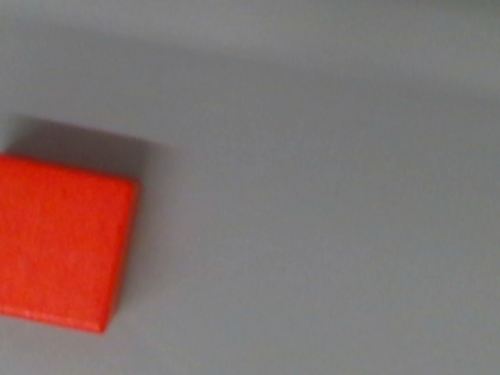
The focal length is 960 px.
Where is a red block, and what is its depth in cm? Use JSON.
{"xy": [49, 229], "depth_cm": 27.4}
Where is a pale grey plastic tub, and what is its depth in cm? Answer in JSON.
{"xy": [396, 19], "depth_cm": 29.2}
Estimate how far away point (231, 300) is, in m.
0.295
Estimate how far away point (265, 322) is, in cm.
29.5
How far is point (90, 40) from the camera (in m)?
0.295
